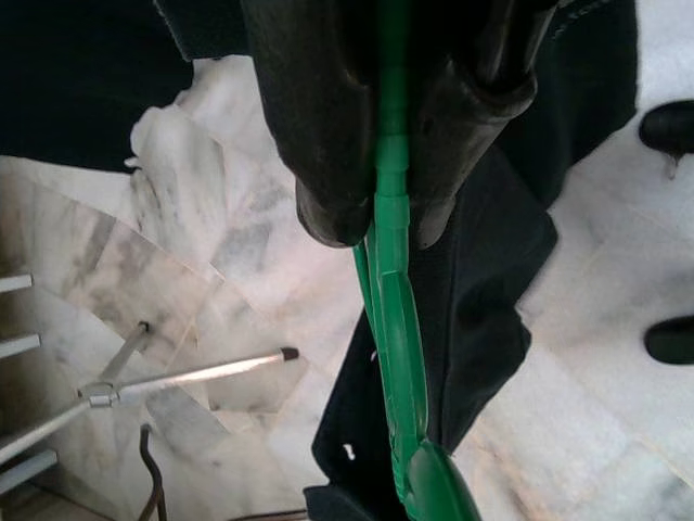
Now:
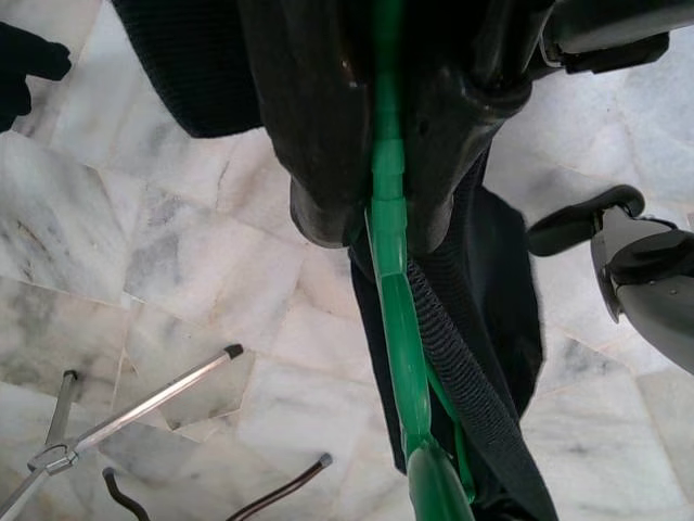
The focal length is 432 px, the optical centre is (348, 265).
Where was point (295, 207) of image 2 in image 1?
on the gripper
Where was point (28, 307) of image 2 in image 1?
[131, 254]
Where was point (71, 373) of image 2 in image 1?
[144, 324]
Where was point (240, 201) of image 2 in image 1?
hidden
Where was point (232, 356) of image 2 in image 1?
[286, 358]
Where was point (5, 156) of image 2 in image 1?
[156, 117]
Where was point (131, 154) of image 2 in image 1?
[255, 139]
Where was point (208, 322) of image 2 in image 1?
[275, 318]
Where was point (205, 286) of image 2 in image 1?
[283, 281]
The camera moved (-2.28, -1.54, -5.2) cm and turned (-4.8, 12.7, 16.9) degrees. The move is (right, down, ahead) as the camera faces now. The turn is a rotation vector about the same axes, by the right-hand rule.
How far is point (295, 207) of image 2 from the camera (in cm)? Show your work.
Match in image 1: it moves with the camera, so can't triangulate
Estimated depth ≈ 8.4 cm
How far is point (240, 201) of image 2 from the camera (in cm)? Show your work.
Match in image 1: hidden, so can't triangulate
Estimated depth ≈ 82.7 cm
